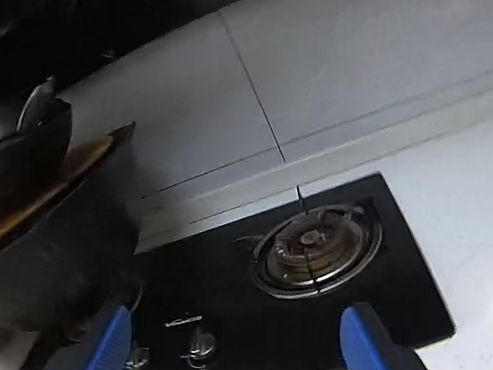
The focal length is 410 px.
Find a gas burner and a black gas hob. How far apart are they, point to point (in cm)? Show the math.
Gas burner: at (325, 246), depth ≈ 55.8 cm
Black gas hob: at (240, 306), depth ≈ 55.6 cm
Offset in the image plane ≈ 14.4 cm
Depth offset = 55.8 − 55.6 = 0.2 cm
Distance = √(offset in the image plane² + depth offset²) = √(14.4² + 0.2²) = 14.4 cm
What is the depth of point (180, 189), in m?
0.843
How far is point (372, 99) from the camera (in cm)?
72.0
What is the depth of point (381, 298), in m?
0.457
